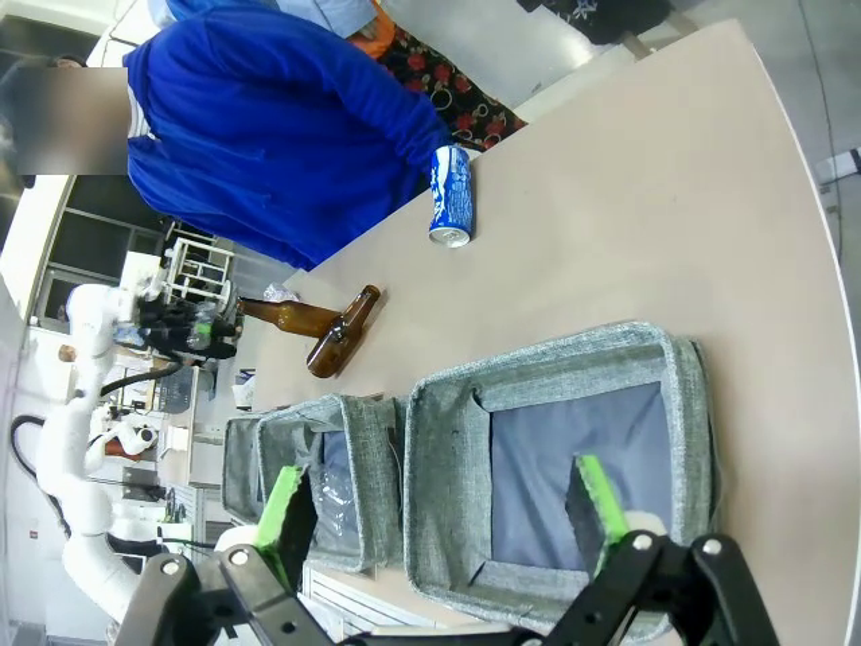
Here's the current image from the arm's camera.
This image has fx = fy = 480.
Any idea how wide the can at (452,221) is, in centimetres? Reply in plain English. To grasp the can at (452,221), the gripper must open about 4.7 centimetres.
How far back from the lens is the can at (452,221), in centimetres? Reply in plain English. From where the picture was taken, the can at (452,221) is about 57.7 centimetres away.
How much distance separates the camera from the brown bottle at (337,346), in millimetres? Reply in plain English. The camera sees the brown bottle at (337,346) at a depth of 774 millimetres.
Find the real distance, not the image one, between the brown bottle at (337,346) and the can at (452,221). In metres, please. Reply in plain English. The direct distance between the brown bottle at (337,346) and the can at (452,221) works out to 0.309 metres.
